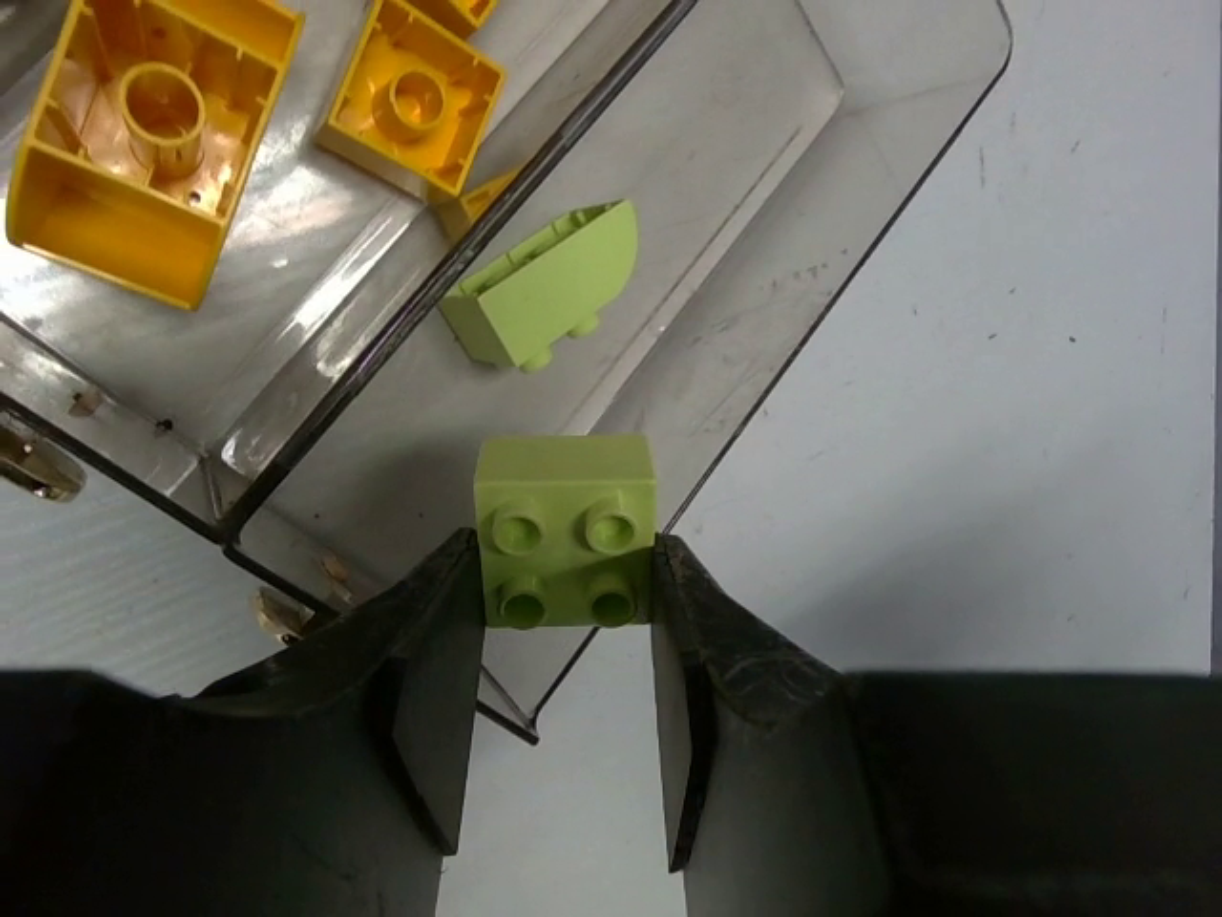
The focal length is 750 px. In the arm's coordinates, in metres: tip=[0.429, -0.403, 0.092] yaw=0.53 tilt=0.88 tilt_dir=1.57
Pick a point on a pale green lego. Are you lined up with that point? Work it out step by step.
Pale green lego: at (566, 505)
Spot straight below the gripper: (569, 549)
Gap right in the picture ≈ -0.009 m
Gap up in the picture ≈ 0.012 m
Picture right, in the arm's axes = (cos(yaw), sin(yaw)) = (cos(0.53), sin(0.53)) = (0.863, 0.506)
Picture up, in the arm's axes = (-sin(yaw), cos(yaw)) = (-0.506, 0.863)
Move = gap right × picture right + gap up × picture up = -0.009 × (0.863, 0.506) + 0.012 × (-0.506, 0.863) = (-0.014, 0.006) m
Goal = tip + move = (0.429, -0.403) + (-0.014, 0.006) = (0.415, -0.397) m
Distance to move = √((-0.014)² + 0.006²) = 0.015 m
Lined up (within 0.02 m)? 0.015 < 0.02, so yes
